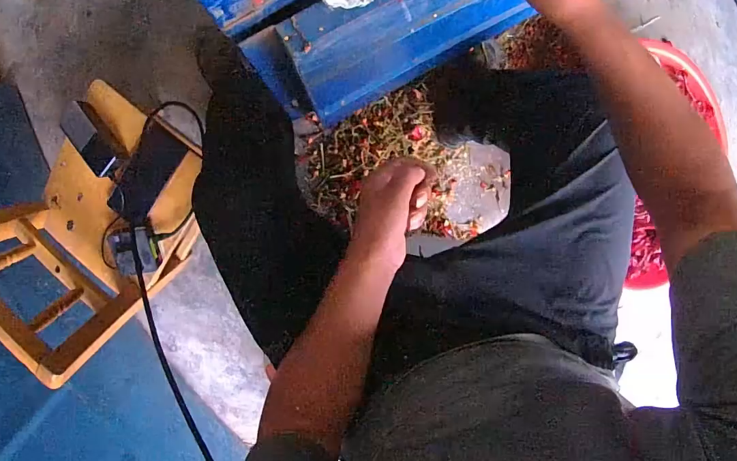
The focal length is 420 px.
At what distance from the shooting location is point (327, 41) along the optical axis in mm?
359

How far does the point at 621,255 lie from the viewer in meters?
0.48

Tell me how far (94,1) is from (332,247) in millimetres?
871

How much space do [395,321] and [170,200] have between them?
40.0 cm

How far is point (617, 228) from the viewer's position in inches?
18.35

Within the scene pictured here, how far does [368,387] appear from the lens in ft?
1.47

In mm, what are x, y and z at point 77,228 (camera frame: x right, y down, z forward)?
(-495, 21, 588)

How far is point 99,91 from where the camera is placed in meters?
0.56

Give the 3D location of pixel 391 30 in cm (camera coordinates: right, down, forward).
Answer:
(2.3, -21.7, 42.0)

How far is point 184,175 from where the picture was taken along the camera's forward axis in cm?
61.2

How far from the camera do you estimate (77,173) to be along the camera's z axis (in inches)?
22.87

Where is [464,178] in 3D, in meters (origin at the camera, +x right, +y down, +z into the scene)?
(0.228, -0.121, 0.969)

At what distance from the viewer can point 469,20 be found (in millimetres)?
514

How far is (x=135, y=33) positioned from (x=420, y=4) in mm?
762

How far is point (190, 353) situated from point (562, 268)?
35.73 inches

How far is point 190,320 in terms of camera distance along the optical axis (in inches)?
37.23
